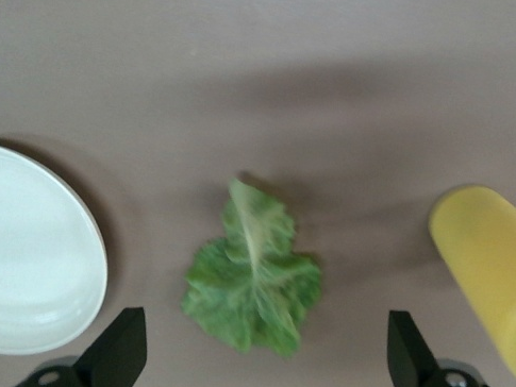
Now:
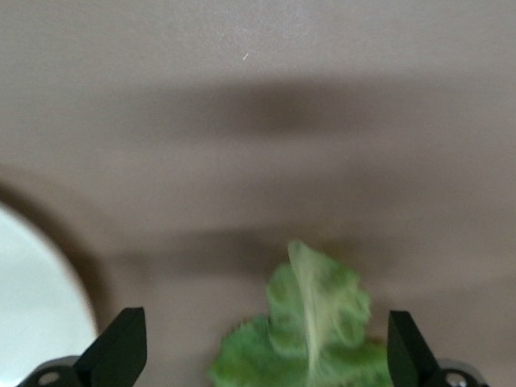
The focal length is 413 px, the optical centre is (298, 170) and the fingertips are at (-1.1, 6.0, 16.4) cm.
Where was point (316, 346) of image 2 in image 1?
[255, 254]
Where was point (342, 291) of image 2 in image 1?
[270, 215]
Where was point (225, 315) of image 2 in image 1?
[196, 238]
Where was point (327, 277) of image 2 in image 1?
[257, 203]
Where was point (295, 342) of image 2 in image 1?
[242, 253]
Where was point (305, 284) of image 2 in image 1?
[241, 209]
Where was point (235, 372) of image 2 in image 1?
[203, 277]
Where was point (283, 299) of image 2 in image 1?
[232, 222]
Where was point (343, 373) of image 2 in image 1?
[279, 276]
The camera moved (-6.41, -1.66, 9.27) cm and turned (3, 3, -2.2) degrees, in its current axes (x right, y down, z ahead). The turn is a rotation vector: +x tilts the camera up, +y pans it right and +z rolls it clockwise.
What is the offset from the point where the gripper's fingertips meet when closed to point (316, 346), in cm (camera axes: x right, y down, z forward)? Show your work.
Same point in image 1: (255, 254)
Lens distortion: small
Corrected for the turn = (255, 254) rotated by (-3, -3, 2.2) degrees = (229, 275)
Shift in x = 229 − 316 = -87 px
Pixels from centre = 229 − 298 = -69 px
Depth = (focal length × move right − pixels from centre × move ahead) ÷ shift = (413 × (-6.41) − (-69) × 9.27) ÷ (-87) = (-2647.33 − (-639.63)) ÷ (-87) = -2007.7 ÷ (-87) = 23.1 cm
Right of the camera = (x − centre x) × depth ÷ focal length = (316 − 298) × 23.1 ÷ 413 = 1.0 cm
Down from the camera = (y − centre y) × depth ÷ focal length = (346 − 170) × 23.1 ÷ 413 = 9.8 cm
From the fingertips = (right, down, depth) − fingertips = (1.0, 9.8, 23.1) − (-1.1, 6.0, 16.4) = (2.1, 3.8, 6.7) cm
Between the fingers? no
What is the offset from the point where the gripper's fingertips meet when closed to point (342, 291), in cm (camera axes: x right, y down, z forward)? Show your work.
Same point in image 1: (270, 215)
Lens distortion: small
Corrected for the turn = (270, 215) rotated by (-3, -3, 2.2) degrees = (246, 236)
Shift in x = 246 − 342 = -96 px
Pixels from centre = 246 − 298 = -52 px
Depth = (focal length × move right − pixels from centre × move ahead) ÷ shift = (413 × (-6.41) − (-52) × 9.27) ÷ (-96) = (-2647.33 − (-482.04)) ÷ (-96) = -2165.29 ÷ (-96) = 22.6 cm
Right of the camera = (x − centre x) × depth ÷ focal length = (342 − 298) × 22.6 ÷ 413 = 2.4 cm
Down from the camera = (y − centre y) × depth ÷ focal length = (291 − 170) × 22.6 ÷ 413 = 6.6 cm
From the fingertips = (right, down, depth) − fingertips = (2.4, 6.6, 22.6) − (-1.1, 6.0, 16.4) = (3.5, 0.6, 6.2) cm
Between the fingers? no
